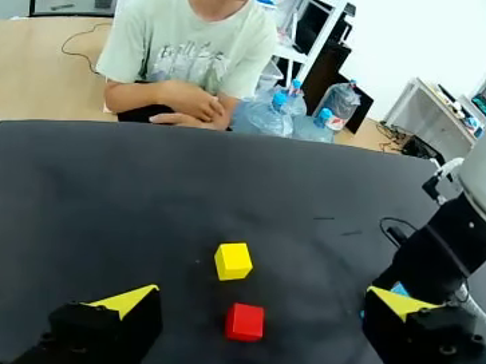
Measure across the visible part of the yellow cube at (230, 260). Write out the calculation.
Real size ~ 3.7 cm
Edge pixels: (216, 262), (251, 259)
Size in pixels = sqrt((251 - 216)**2 + (262 - 259)**2) = 35 px
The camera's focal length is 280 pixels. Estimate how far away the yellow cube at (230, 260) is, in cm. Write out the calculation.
Distance = focal length * real size / size in pixels = 280 * 3.7 / 35 = 29.6 cm
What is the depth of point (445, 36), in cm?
217.2
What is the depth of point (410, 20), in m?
2.050
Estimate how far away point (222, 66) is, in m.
0.720
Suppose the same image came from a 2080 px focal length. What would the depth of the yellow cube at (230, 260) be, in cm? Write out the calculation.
Distance = focal length * real size / size in pixels = 2080 * 3.7 / 35 = 219.9 cm
